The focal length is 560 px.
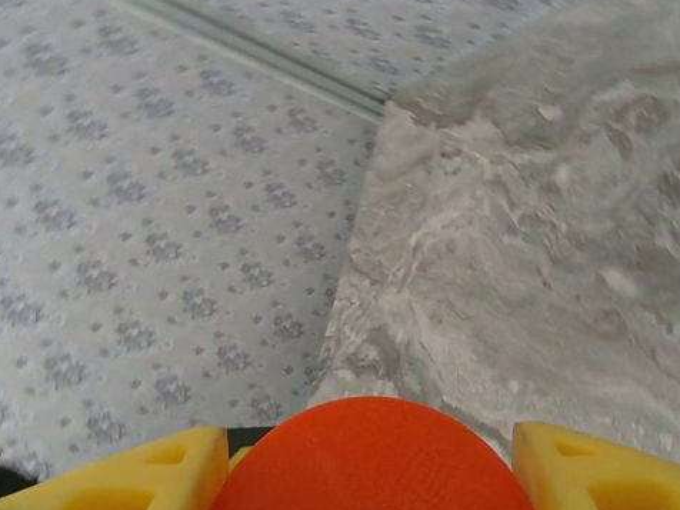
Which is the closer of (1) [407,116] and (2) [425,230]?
(2) [425,230]

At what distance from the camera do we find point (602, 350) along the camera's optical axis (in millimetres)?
364

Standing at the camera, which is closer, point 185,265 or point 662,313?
point 662,313

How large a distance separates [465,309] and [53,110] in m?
0.54

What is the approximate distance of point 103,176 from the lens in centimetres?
69.7

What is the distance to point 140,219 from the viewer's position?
2.343 ft

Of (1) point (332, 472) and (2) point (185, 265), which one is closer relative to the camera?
(1) point (332, 472)

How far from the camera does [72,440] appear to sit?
0.68 m

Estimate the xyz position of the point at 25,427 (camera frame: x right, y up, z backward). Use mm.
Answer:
(-363, -199, -658)

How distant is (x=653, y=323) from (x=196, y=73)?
62.9cm

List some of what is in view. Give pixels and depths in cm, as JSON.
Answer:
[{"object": "cap", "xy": [375, 490], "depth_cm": 7.9}]

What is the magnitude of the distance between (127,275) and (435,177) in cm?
39.8

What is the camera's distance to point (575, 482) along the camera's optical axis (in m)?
0.07

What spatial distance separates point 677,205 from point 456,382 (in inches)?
9.08

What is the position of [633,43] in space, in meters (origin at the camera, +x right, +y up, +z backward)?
(0.225, 0.162, -0.412)

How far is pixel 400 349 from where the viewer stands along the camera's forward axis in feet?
1.90

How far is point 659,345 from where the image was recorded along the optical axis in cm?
32.9

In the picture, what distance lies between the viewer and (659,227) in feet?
1.15
